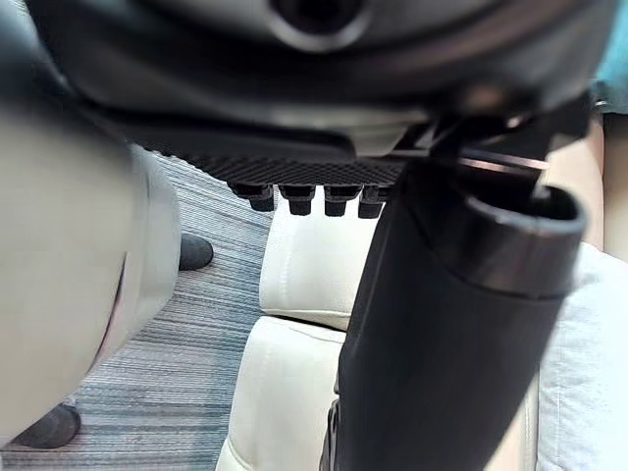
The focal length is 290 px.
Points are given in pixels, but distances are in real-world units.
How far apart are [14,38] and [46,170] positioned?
0.037 m

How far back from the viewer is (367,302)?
0.067 meters

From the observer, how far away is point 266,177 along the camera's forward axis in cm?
7.6

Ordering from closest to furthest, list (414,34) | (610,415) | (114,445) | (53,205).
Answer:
(414,34) → (53,205) → (610,415) → (114,445)

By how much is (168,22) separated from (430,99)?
38mm

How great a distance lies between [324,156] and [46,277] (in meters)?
0.113

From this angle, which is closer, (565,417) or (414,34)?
(414,34)

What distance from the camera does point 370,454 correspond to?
7.0cm

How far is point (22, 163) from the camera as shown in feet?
0.276

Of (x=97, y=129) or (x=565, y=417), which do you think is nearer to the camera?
(x=97, y=129)

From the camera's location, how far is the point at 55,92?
90 millimetres

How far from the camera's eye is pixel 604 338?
307 mm

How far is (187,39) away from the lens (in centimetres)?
4.1

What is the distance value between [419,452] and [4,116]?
0.134m

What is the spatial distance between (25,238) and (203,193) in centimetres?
51.6

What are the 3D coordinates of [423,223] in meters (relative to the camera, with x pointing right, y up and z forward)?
(0.018, 0.005, 0.053)

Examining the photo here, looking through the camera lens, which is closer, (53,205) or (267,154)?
(267,154)

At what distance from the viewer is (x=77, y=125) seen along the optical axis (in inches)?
3.96

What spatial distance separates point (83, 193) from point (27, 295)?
40mm

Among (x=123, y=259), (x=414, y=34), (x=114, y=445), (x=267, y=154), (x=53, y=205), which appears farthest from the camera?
(x=114, y=445)

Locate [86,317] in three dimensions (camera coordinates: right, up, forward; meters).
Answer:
(-0.107, -0.030, 0.131)

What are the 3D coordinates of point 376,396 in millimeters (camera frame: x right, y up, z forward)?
(11, -33, 66)

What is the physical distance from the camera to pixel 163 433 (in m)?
0.518
